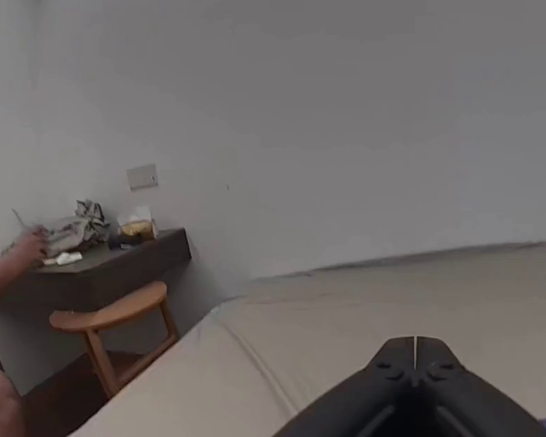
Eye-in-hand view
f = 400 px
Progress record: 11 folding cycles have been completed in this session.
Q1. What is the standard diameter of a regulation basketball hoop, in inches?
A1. 18 inches

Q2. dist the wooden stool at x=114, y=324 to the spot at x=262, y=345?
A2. Close to 47 centimeters.

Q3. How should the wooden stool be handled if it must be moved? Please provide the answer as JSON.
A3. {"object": "wooden stool", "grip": "hold the seat firmly by its edge", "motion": "lift slowly and keep it upright", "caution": "avoid striking the desk or the wall with the legs"}

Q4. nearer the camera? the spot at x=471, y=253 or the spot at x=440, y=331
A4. Looks like the spot at x=440, y=331.

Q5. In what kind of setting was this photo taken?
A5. An indoor room, likely a bedroom

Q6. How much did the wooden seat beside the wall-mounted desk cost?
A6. The price of the wooden seat cannot be determined from the photo.

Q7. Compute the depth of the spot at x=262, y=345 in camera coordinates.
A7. I'd estimate 104 centimeters.

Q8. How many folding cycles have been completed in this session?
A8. 11 folding cycles

